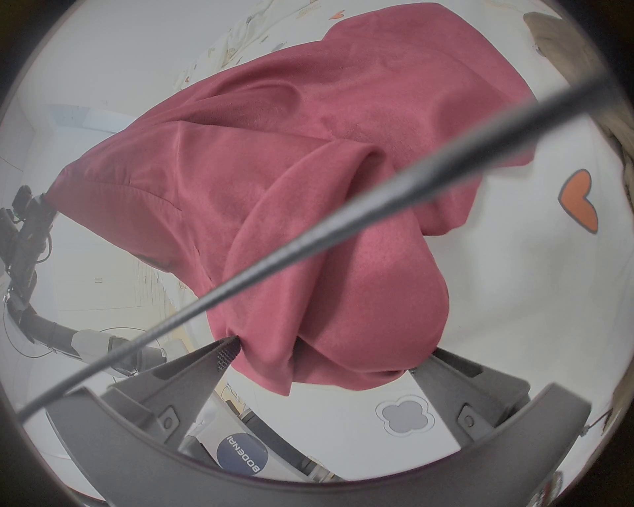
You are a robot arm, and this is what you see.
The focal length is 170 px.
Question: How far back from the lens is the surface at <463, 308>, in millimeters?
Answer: Looks like 81 millimeters.

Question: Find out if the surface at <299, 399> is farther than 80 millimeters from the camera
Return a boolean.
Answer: true

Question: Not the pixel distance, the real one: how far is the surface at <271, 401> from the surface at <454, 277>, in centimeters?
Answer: It comes to 24.6 centimeters.

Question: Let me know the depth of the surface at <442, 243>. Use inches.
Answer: It's roughly 3.6 inches from the lens.

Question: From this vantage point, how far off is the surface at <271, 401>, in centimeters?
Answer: The surface at <271, 401> sits about 17.8 centimeters away.

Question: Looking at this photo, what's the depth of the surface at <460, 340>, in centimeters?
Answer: Somewhere near 8.0 centimeters.

